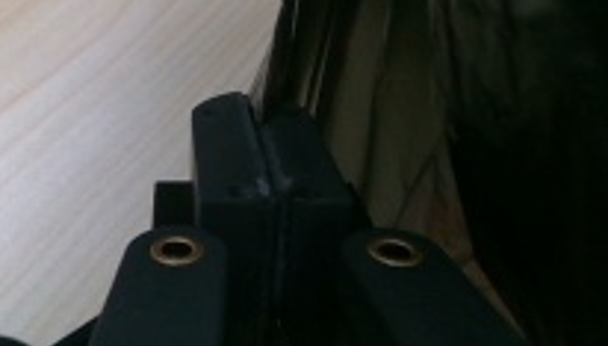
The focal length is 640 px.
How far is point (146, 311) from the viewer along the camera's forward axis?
2.44 inches

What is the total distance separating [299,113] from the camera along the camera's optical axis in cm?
11.0

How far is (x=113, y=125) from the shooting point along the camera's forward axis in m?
0.250

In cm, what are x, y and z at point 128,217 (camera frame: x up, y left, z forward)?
(-1.6, 6.4, 22.9)

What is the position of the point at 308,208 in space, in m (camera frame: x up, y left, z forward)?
(-0.004, 0.000, 0.082)

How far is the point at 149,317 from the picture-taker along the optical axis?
6.1 cm

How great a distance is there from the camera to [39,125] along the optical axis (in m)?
0.240

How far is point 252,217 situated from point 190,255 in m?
0.012

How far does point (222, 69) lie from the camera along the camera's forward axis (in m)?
0.285

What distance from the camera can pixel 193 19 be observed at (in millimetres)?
298

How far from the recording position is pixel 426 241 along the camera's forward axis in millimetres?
78

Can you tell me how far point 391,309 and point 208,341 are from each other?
1.8 cm

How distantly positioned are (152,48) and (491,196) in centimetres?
21.3

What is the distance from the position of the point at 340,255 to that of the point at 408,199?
54 mm

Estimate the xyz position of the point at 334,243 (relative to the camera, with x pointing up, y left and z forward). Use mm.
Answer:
(-9, -3, 84)

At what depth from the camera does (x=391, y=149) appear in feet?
0.417
